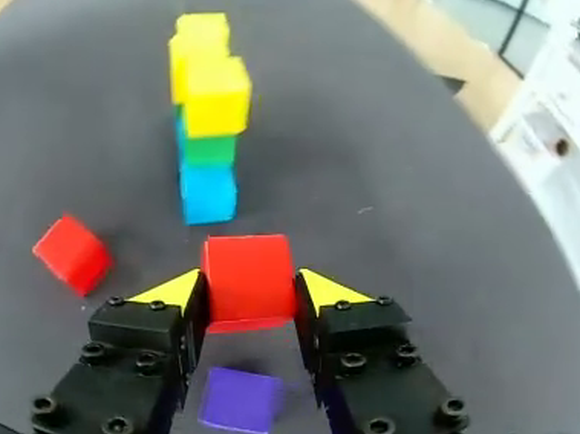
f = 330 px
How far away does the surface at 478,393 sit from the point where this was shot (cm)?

16.5 cm or so.

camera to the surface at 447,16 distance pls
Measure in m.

Looks like 3.002 m.

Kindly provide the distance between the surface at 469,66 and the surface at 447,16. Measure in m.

They're about 1.375 m apart.

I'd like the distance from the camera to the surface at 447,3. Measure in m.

It's 3.078 m away.

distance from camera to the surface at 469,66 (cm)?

I'd say 226.0 cm.

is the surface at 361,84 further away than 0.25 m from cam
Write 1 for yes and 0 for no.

1

